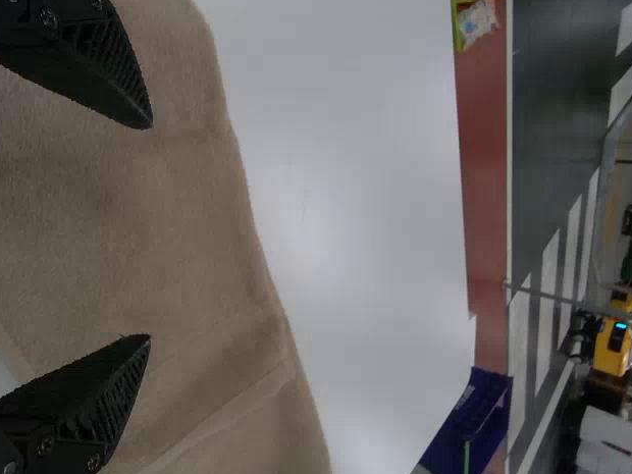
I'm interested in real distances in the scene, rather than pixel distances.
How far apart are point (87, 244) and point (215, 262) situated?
0.092 m

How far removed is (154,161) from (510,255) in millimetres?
3774

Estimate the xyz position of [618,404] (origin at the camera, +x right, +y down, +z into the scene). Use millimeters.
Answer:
(5622, 3113, 7496)

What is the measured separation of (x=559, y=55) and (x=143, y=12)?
4263mm

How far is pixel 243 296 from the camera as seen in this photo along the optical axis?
0.328 m

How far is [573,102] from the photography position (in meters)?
4.123

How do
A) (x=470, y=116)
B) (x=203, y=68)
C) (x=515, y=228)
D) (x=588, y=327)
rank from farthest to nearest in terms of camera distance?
(x=588, y=327) → (x=515, y=228) → (x=470, y=116) → (x=203, y=68)

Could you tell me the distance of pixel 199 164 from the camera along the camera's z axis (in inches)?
11.06

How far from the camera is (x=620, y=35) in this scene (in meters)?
5.107

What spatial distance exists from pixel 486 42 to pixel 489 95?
33.7cm

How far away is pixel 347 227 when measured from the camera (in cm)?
42.8

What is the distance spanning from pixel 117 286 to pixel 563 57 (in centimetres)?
447.1

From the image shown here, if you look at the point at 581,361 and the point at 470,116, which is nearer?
the point at 470,116

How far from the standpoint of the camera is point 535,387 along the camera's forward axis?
16.942ft

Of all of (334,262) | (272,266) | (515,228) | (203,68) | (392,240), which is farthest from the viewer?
(515,228)

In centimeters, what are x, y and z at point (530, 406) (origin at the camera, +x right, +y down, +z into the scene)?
(274.5, 216.8, 514.3)

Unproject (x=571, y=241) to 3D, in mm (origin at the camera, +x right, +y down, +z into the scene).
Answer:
(3277, 52, 5135)

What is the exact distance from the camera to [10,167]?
206mm

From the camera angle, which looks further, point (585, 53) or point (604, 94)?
point (604, 94)

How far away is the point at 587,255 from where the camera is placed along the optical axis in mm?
6042

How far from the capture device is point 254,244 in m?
0.327

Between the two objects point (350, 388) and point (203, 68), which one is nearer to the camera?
point (203, 68)

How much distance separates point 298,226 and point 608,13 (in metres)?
5.862
